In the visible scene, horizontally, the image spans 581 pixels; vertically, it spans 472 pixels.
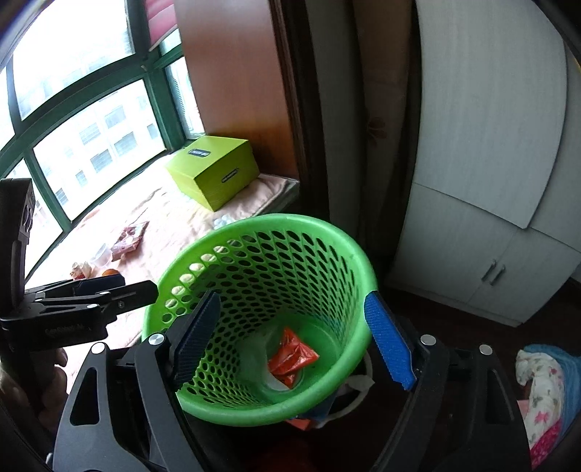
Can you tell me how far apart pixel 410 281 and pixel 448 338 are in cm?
29.8

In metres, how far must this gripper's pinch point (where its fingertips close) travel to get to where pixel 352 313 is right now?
0.139

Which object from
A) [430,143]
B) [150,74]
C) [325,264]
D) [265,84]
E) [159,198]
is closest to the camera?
[325,264]

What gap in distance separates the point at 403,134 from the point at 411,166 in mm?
115

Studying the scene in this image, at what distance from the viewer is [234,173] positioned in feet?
1.395

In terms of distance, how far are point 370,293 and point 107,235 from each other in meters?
0.652

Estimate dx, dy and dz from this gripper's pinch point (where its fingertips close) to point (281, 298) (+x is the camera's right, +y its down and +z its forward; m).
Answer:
(-0.022, 0.082, 0.277)

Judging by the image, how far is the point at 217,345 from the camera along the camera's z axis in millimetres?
324

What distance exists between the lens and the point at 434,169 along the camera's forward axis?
1.502 ft

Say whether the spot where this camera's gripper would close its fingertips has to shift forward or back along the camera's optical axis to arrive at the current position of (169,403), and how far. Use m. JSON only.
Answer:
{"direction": "back", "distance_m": 0.088}

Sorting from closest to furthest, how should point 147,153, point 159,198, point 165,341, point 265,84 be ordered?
1. point 165,341
2. point 265,84
3. point 159,198
4. point 147,153

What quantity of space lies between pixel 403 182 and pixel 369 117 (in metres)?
0.232

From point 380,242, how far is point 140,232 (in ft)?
2.771

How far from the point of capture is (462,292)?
625 millimetres

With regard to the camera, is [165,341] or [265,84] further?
[265,84]

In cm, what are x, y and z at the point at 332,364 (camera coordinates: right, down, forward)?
(7.2, 23.4, 35.2)

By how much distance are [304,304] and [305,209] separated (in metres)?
0.213

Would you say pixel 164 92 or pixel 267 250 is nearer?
pixel 267 250

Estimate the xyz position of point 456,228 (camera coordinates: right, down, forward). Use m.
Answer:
(0.463, -0.018, 0.509)

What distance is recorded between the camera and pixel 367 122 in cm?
57.4

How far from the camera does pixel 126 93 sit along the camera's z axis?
23.44 inches

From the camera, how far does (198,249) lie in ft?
1.012

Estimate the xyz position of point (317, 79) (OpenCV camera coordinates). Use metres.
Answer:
(0.050, -0.305, 0.362)

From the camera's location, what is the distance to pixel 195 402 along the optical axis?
13.9 centimetres

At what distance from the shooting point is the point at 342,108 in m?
0.484

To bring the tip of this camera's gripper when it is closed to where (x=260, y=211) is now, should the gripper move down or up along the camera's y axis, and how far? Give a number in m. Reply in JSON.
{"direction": "up", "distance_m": 0.078}

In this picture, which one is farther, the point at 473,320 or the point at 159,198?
the point at 473,320
